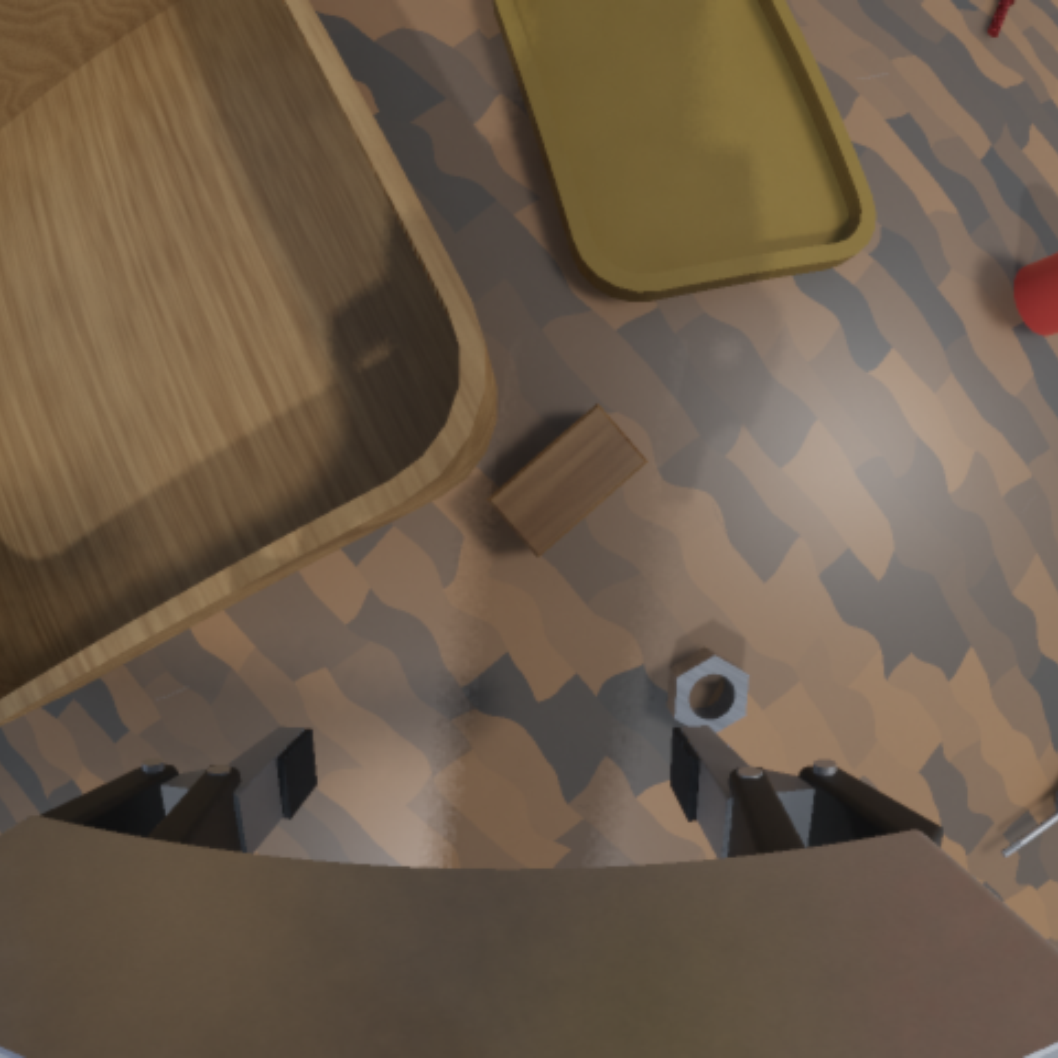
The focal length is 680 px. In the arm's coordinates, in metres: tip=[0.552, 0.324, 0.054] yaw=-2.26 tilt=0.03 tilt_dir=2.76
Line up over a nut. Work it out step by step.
Nut: at (719, 708)
Going straight down, the gripper lands at: (501, 667)
Offset right in the image ≈ 0.077 m
Offset up in the image ≈ -0.016 m
Image right, in the arm's axes = (cos(yaw), sin(yaw)) = (cos(-2.26), sin(-2.26)) = (-0.636, -0.772)
Image up, in the arm's axes = (-sin(yaw), cos(yaw)) = (0.772, -0.636)
Move = offset right × image right + offset up × image up = 0.077 × (-0.636, -0.772) + (-0.016) × (0.772, -0.636) = (-0.061, -0.049) m
New position = tip + move = (0.552, 0.324) + (-0.061, -0.049) = (0.491, 0.275) m
Distance to move = √((-0.061)² + (-0.049)²) = 0.078 m
Lined up to begin with (within 0.02 m)? 0.078 ≥ 0.02, so no
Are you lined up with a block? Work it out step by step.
Block: at (567, 481)
Going straight down, the gripper lands at: (501, 667)
Offset right in the image ≈ 0.021 m
Offset up in the image ≈ 0.064 m
Image right, in the arm's axes = (cos(yaw), sin(yaw)) = (cos(-2.26), sin(-2.26)) = (-0.636, -0.772)
Image up, in the arm's axes = (-sin(yaw), cos(yaw)) = (0.772, -0.636)
Move = offset right × image right + offset up × image up = 0.021 × (-0.636, -0.772) + 0.064 × (0.772, -0.636) = (0.036, -0.057) m
New position = tip + move = (0.552, 0.324) + (0.036, -0.057) = (0.588, 0.267) m
Distance to move = √(0.036² + (-0.057)²) = 0.067 m
Lined up (within 0.02 m)? 0.067 ≥ 0.02, so no
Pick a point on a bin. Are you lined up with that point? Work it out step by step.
Bin: at (113, 342)
Going straight down, the gripper lands at: (501, 667)
Offset right in the image ≈ -0.149 m
Offset up in the image ≈ 0.123 m
Image right, in the arm's axes = (cos(yaw), sin(yaw)) = (cos(-2.26), sin(-2.26)) = (-0.636, -0.772)
Image up, in the arm's axes = (-sin(yaw), cos(yaw)) = (0.772, -0.636)
Move = offset right × image right + offset up × image up = -0.149 × (-0.636, -0.772) + 0.123 × (0.772, -0.636) = (0.190, 0.037) m
New position = tip + move = (0.552, 0.324) + (0.190, 0.037) = (0.742, 0.361) m
Distance to move = √(0.190² + 0.037²) = 0.194 m
Lined up (within 0.02 m)? 0.194 ≥ 0.02, so no
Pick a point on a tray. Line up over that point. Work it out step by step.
Tray: at (686, 142)
Going straight down, the gripper lands at: (501, 667)
Offset right in the image ≈ 0.071 m
Offset up in the image ≈ 0.191 m
Image right, in the arm's axes = (cos(yaw), sin(yaw)) = (cos(-2.26), sin(-2.26)) = (-0.636, -0.772)
Image up, in the arm's axes = (-sin(yaw), cos(yaw)) = (0.772, -0.636)
Move = offset right × image right + offset up × image up = 0.071 × (-0.636, -0.772) + 0.191 × (0.772, -0.636) = (0.102, -0.176) m
New position = tip + move = (0.552, 0.324) + (0.102, -0.176) = (0.654, 0.148) m
Distance to move = √(0.102² + (-0.176)²) = 0.203 m
Lined up to begin with (within 0.02 m)? 0.203 ≥ 0.02, so no
